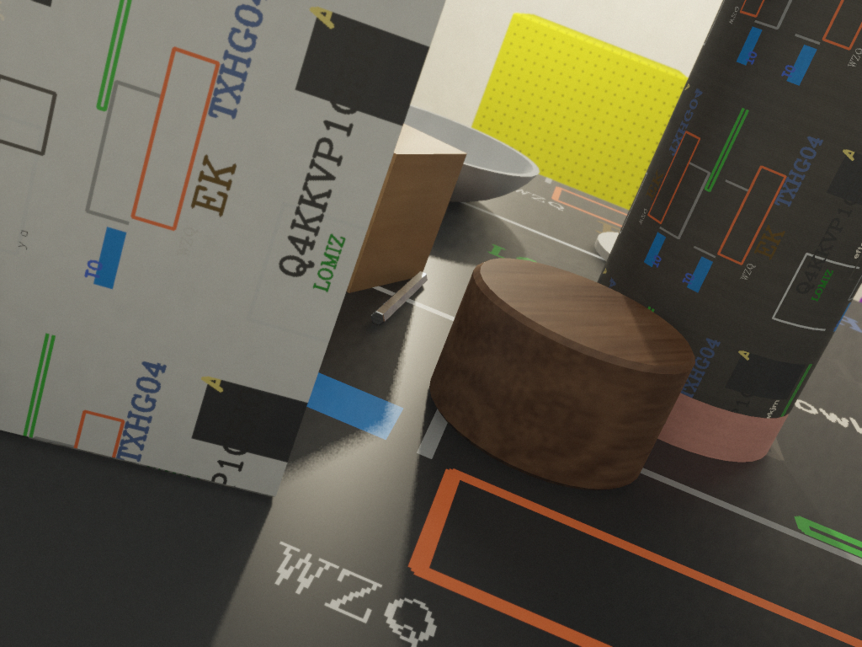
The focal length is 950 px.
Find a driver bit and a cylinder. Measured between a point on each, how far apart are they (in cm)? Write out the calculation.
Driver bit: pixel (398, 298), depth ≈ 28.3 cm
Cylinder: pixel (558, 374), depth ≈ 20.8 cm
Difference across the image ≈ 4.2 cm
Depth difference = 28.3 − 20.8 = 7.5 cm
Total distance = √(difference across the image² + depth difference²) = √(4.2² + 7.5²) = 8.6 cm
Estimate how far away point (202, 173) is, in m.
0.149
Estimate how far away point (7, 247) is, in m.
0.151
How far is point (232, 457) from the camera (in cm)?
17.0
